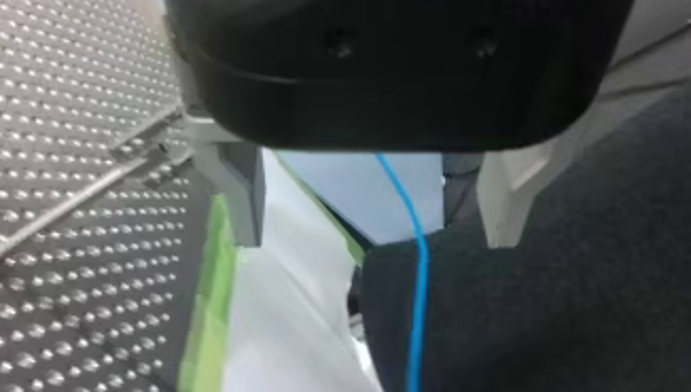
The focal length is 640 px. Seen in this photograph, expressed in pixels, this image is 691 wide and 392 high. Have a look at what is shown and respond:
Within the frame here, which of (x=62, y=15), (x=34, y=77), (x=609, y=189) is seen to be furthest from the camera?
(x=609, y=189)

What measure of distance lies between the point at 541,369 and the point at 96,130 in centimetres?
54.8

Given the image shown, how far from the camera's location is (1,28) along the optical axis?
0.450m

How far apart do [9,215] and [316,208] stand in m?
0.539

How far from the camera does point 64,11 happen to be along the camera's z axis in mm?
540

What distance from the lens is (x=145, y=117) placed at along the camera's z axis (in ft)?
1.876

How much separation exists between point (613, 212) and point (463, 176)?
1.602 feet

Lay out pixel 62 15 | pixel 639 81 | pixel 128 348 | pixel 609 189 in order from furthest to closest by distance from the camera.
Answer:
pixel 639 81
pixel 609 189
pixel 62 15
pixel 128 348

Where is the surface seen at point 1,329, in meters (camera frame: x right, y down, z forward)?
(-0.177, 0.069, 0.327)

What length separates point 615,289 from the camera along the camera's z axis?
743mm

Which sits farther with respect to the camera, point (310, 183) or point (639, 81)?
point (639, 81)

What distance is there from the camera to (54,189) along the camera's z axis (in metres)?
0.416

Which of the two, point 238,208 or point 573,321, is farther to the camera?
point 573,321

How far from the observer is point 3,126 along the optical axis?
0.403 m

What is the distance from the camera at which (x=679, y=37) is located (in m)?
1.175

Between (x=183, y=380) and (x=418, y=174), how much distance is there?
81.3cm

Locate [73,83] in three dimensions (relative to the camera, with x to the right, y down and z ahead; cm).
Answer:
(-21.2, -8.8, 49.8)

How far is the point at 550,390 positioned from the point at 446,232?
277 mm

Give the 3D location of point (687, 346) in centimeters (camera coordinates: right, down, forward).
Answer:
(35.9, 15.8, 68.9)

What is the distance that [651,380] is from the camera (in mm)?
692

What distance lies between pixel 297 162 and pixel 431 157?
436mm

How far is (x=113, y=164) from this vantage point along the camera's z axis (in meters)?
0.488
